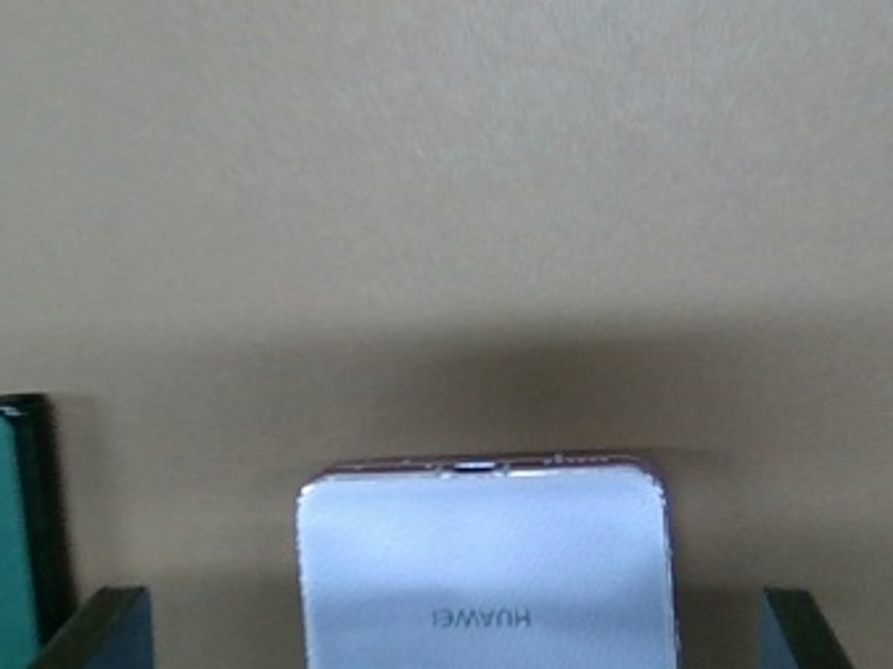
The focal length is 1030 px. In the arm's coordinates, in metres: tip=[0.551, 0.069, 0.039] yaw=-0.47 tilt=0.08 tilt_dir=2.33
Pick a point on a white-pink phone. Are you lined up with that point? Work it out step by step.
White-pink phone: pixel (487, 654)
Spot straight below the gripper: (474, 559)
Offset right in the picture ~ 0.002 m
Offset up in the picture ~ -0.018 m
Picture right, in the arm's axes = (cos(yaw), sin(yaw)) = (cos(-0.47), sin(-0.47)) = (0.892, -0.453)
Picture up, in the arm's axes = (-sin(yaw), cos(yaw)) = (0.453, 0.892)
Move = offset right * picture right + offset up * picture up = 0.002 * (0.892, -0.453) + (-0.018) * (0.453, 0.892) = (-0.006, -0.017) m
New position = tip + move = (0.551, 0.069) + (-0.006, -0.017) = (0.545, 0.052) m
Length of the move = sqrt((-0.006)**2 + (-0.017)**2) = 0.018 m
Lined up (within 0.02 m)? 0.018 < 0.02, so yes
